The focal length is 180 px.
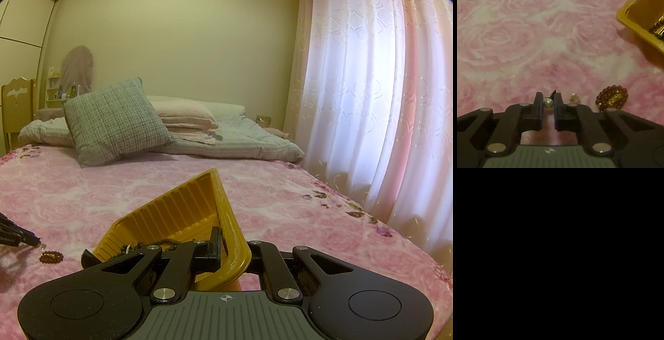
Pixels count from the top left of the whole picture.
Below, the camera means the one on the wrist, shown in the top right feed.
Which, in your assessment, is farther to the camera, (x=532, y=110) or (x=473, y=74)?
(x=473, y=74)

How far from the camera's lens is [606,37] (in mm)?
258

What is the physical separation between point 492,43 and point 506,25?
0.05m

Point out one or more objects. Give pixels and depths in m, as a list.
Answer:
- bed [506,35]: 0.254 m

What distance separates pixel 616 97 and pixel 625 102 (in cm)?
1.5

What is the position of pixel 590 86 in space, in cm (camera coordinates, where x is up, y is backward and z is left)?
(-0.3, -19.8, -3.3)

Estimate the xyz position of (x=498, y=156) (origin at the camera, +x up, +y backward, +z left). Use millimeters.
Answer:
(-28, -60, 22)

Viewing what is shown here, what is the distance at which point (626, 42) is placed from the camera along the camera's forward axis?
25.0cm

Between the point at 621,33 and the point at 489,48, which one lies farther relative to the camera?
the point at 621,33

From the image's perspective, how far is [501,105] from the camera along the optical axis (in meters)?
0.18

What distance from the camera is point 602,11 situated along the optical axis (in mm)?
313

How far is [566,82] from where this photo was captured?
20.2 centimetres

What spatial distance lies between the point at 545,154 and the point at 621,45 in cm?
21.9

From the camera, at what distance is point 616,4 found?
0.34m

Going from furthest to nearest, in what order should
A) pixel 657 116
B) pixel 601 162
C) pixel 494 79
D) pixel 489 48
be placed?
pixel 489 48
pixel 494 79
pixel 657 116
pixel 601 162

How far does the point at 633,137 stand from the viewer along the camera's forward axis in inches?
2.72

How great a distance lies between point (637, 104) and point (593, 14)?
0.637 ft

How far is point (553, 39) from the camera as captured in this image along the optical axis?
25.2cm
